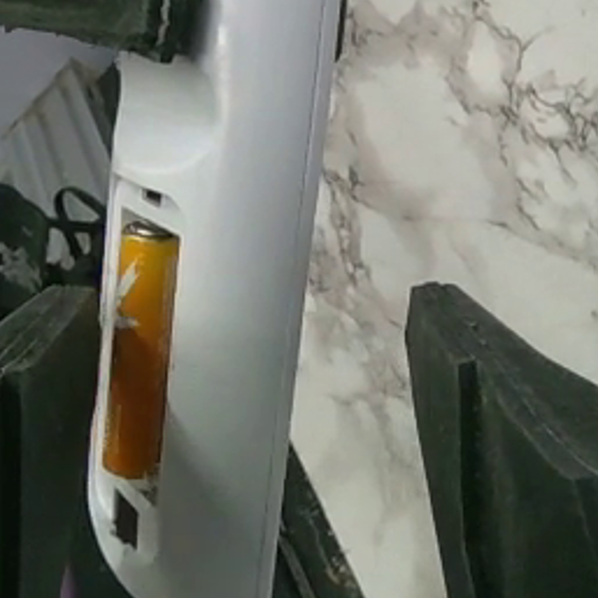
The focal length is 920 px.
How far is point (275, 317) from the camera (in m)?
0.13
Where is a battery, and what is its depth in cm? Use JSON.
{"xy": [138, 345], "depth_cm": 14.4}
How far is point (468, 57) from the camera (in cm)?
47.5
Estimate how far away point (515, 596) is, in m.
0.08
